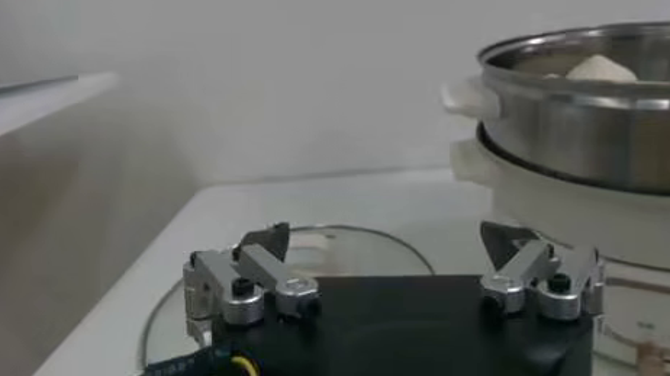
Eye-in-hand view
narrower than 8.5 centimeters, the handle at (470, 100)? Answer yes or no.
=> Yes
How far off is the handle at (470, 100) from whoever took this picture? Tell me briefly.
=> About 38.9 centimeters from the camera.
